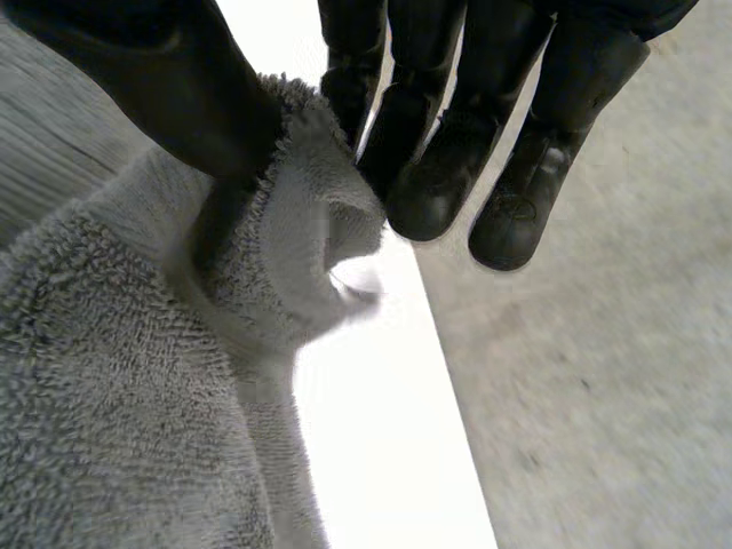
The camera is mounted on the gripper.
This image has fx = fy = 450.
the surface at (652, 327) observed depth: 54.3 cm
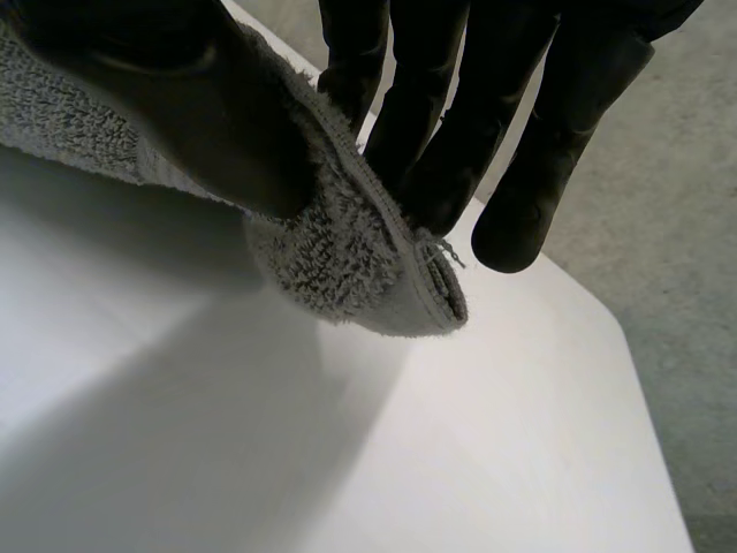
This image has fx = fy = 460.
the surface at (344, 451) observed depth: 20.0 cm
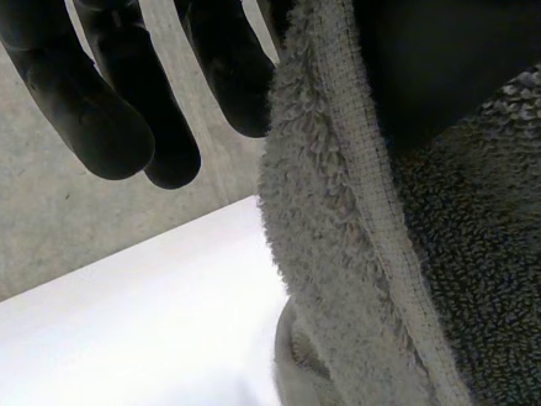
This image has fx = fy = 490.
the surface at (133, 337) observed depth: 42.7 cm
